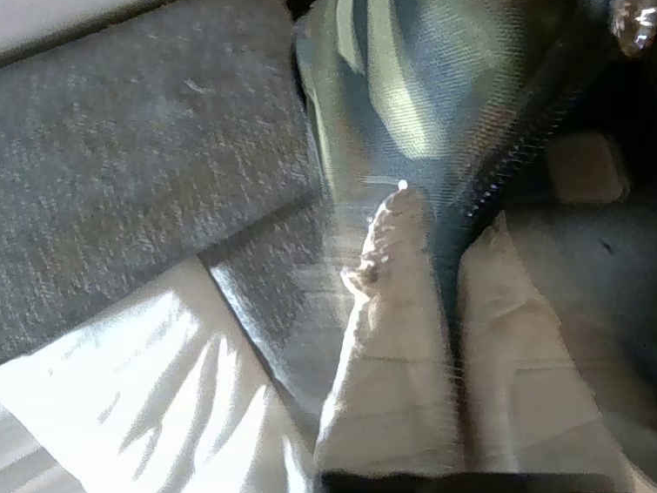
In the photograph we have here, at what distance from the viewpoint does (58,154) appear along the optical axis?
60.3cm

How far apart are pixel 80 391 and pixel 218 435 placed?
0.165m

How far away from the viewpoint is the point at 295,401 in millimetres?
714

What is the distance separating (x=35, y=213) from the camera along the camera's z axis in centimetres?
60.9

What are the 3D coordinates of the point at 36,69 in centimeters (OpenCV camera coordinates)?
(-28.8, -17.6, 59.0)

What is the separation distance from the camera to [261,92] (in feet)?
2.039

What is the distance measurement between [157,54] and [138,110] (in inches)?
2.37

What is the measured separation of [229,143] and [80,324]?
0.264 metres

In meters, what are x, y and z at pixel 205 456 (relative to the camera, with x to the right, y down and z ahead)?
(-0.147, 0.255, 0.707)

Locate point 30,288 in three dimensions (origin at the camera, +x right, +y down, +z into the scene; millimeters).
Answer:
(-304, 43, 616)

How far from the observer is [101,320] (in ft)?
2.189

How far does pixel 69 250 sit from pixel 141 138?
139 mm

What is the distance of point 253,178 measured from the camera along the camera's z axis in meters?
0.632

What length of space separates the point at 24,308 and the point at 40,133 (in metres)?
0.180

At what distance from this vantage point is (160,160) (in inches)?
24.12

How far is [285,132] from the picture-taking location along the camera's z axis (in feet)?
2.074

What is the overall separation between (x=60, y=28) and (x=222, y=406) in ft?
1.474

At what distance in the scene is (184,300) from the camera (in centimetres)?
68.2
